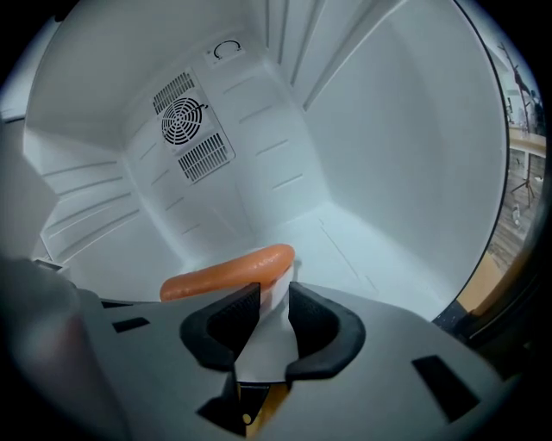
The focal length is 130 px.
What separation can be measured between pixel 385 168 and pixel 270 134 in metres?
0.165

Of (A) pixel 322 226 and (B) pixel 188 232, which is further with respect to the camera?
(B) pixel 188 232

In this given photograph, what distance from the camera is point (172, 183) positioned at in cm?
20.1

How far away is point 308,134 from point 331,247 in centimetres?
16.6

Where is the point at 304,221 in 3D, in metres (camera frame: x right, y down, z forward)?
(0.048, 0.004, 0.212)

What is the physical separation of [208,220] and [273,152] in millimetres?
172

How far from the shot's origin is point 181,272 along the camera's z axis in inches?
9.47

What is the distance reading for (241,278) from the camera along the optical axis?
0.389 feet

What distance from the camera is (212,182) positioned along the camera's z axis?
207 millimetres

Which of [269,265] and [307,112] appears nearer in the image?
[269,265]

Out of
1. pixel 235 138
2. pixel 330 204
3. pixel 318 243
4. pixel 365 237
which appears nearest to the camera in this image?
pixel 365 237

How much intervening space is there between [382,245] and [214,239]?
0.883 ft

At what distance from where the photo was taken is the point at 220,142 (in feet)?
0.598

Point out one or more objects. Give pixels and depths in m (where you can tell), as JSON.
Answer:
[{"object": "sausage", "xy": [228, 270]}, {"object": "fan vent", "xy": [180, 120], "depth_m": 0.152}]

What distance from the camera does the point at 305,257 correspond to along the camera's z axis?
0.148m

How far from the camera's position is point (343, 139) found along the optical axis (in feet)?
0.362

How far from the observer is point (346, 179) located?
5.71 inches

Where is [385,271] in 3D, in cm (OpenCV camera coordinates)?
(9.3, 4.5, 8.6)
